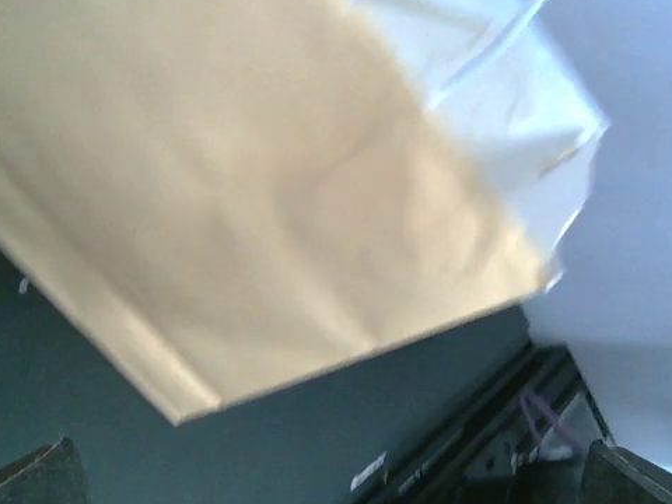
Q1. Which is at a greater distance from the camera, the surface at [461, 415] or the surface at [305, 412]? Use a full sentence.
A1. Given the surface at [461, 415] and the surface at [305, 412], the farther one from the lens is the surface at [461, 415].

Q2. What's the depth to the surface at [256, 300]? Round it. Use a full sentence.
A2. The distance from the camera to the surface at [256, 300] is 9 in.

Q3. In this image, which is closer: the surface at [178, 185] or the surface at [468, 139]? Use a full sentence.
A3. Out of the surface at [178, 185] and the surface at [468, 139], closest to the camera is the surface at [468, 139].

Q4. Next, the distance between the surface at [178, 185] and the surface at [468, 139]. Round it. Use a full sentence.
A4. distance from the surface at [178, 185] to the surface at [468, 139] is roughly 4 in

